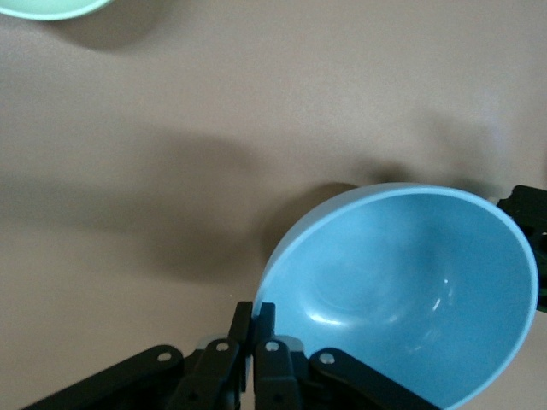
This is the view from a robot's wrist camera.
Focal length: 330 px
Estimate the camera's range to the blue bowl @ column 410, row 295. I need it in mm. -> 200 millimeters.
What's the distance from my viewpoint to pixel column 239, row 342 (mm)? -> 127 millimeters.
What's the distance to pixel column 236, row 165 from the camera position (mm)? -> 291 millimeters.
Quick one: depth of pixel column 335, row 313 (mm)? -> 206 millimeters.
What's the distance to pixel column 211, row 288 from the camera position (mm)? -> 321 millimeters.
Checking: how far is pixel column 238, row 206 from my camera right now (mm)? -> 303 millimeters.
